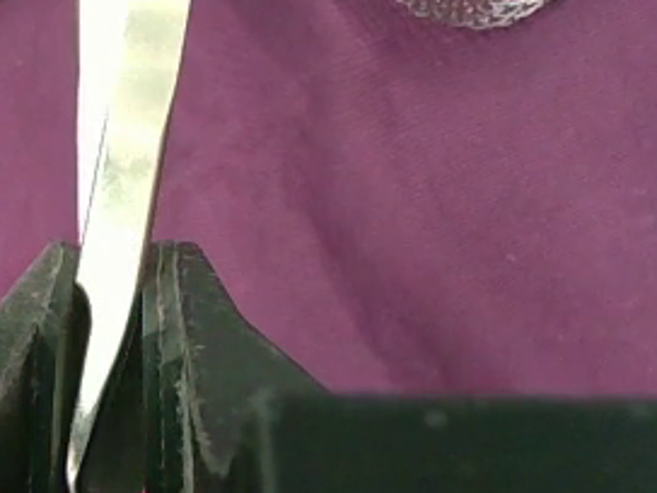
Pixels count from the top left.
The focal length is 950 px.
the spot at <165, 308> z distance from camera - 0.11 meters.
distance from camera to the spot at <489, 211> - 0.25 meters.
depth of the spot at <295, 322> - 0.26 meters.
